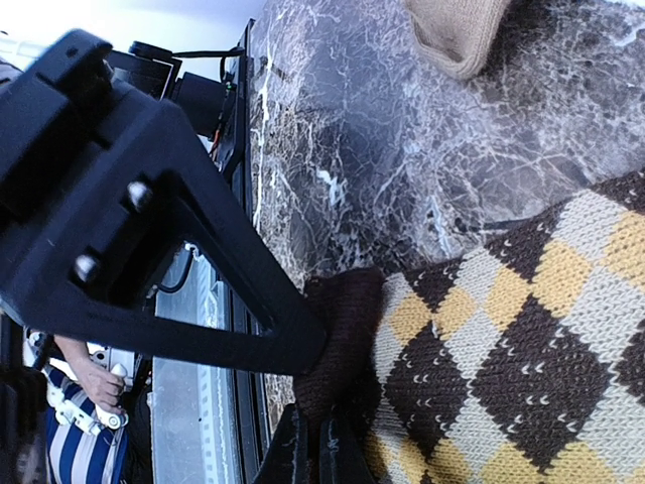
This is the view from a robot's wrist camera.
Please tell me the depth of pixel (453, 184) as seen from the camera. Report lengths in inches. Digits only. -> 3.6
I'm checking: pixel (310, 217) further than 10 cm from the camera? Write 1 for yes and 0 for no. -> 1
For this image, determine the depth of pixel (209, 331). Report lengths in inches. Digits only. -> 3.1
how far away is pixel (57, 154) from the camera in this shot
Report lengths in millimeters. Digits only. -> 62
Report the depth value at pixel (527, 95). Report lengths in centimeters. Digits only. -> 7.1
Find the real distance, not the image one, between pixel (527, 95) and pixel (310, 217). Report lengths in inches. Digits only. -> 4.2
